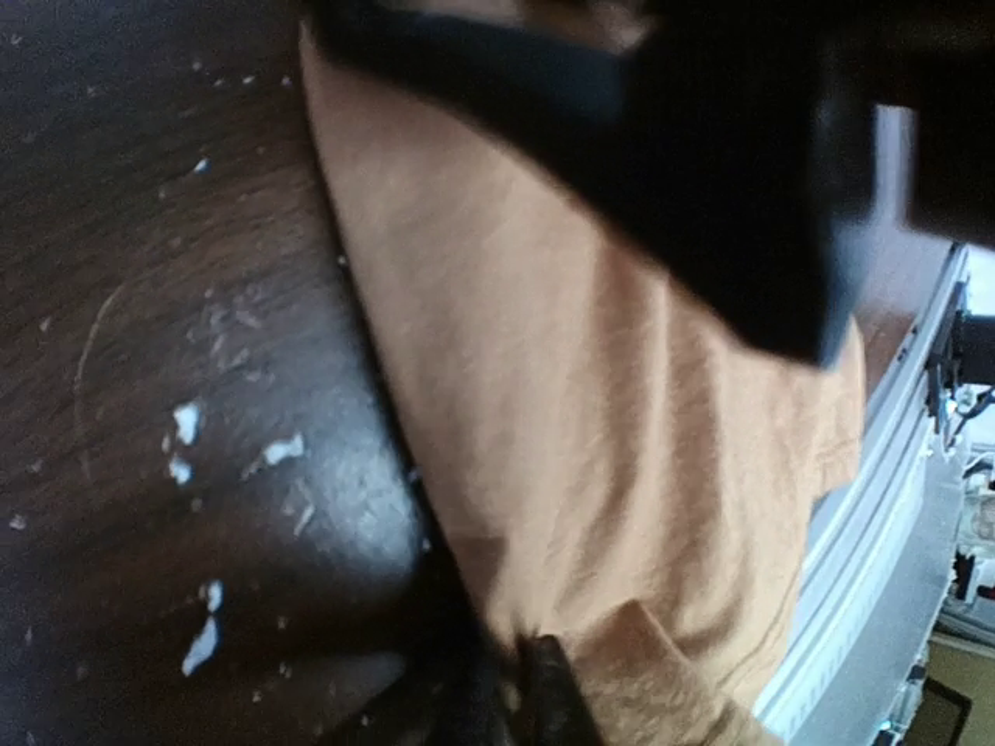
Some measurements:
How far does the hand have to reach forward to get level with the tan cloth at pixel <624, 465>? 0.022m.
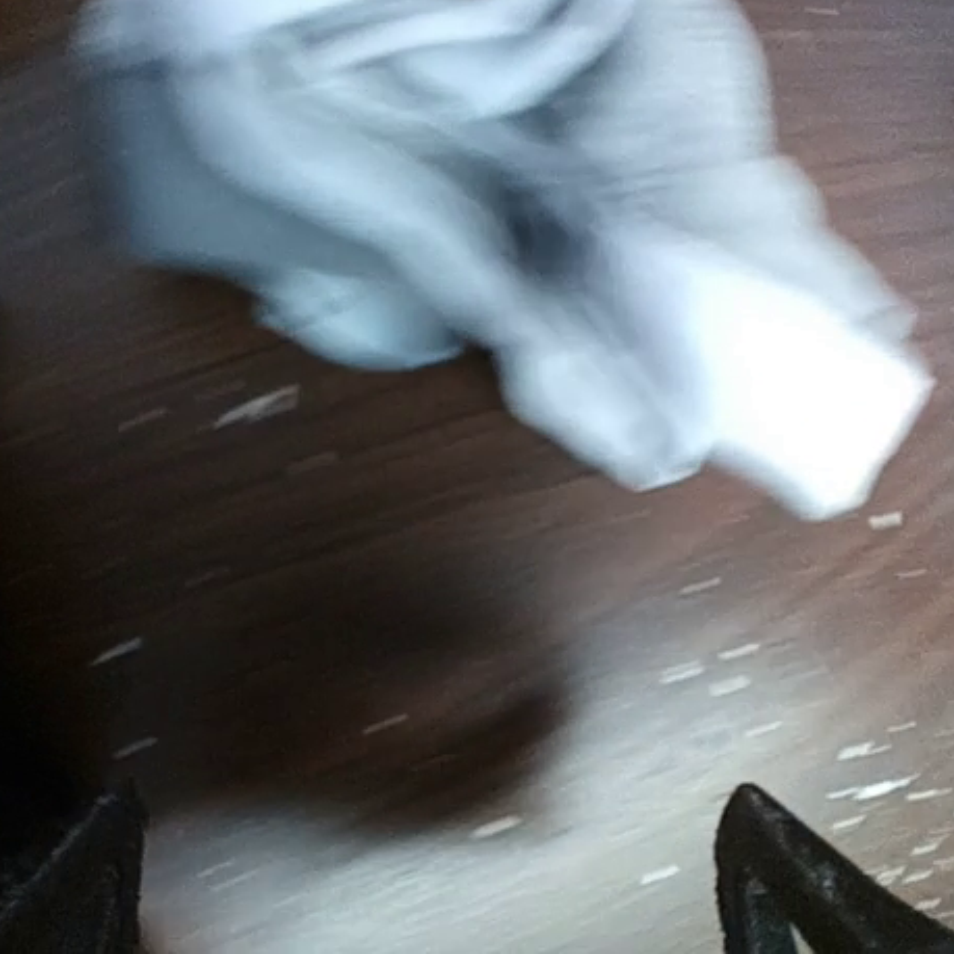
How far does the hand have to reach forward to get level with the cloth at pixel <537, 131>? 0.075m.
